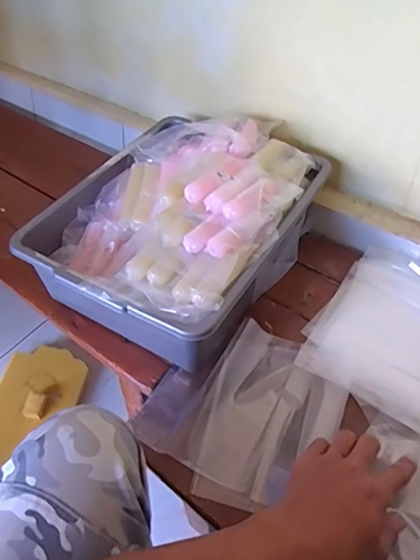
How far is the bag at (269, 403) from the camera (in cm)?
56.2
